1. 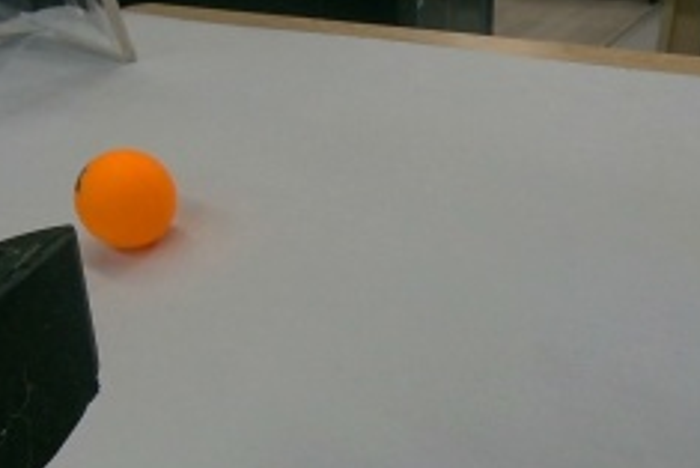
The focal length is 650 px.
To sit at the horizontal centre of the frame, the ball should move right.
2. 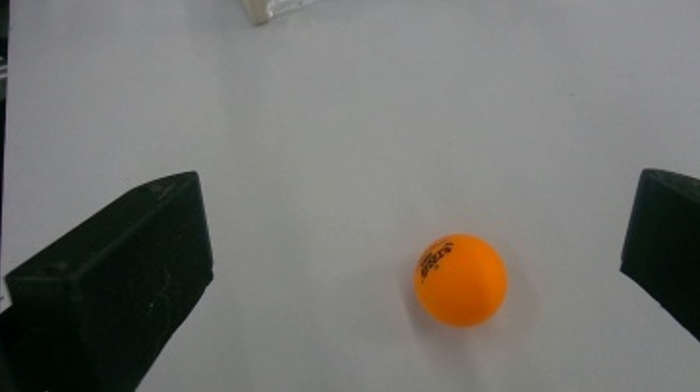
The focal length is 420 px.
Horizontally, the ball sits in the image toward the right.
